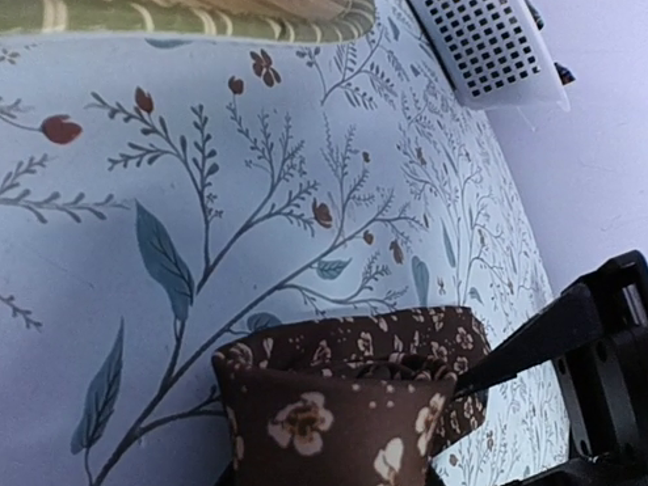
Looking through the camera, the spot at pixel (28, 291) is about 72 mm away.
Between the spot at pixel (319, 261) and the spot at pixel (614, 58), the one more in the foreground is the spot at pixel (319, 261).
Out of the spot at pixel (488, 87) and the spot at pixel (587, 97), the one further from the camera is the spot at pixel (587, 97).
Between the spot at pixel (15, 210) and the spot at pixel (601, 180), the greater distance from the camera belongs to the spot at pixel (601, 180).
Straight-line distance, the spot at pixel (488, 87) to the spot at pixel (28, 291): 436 mm.
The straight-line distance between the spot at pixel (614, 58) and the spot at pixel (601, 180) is 188 mm.
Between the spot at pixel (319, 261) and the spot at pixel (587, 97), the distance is 606 mm.
